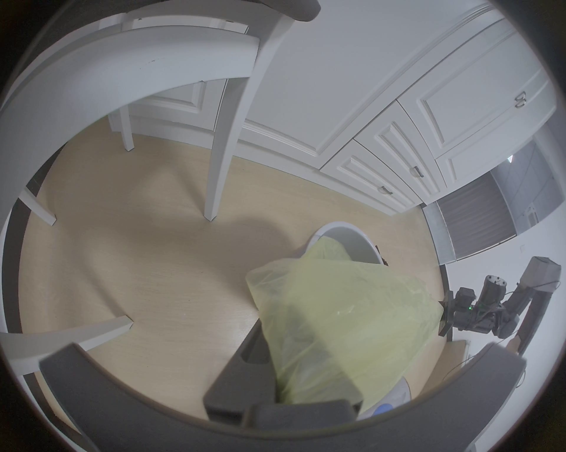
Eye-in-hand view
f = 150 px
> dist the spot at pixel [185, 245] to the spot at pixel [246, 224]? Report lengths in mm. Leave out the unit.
173
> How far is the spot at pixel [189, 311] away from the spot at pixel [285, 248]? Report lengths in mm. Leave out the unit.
310
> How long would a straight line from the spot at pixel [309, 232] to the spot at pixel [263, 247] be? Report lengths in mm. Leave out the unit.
186
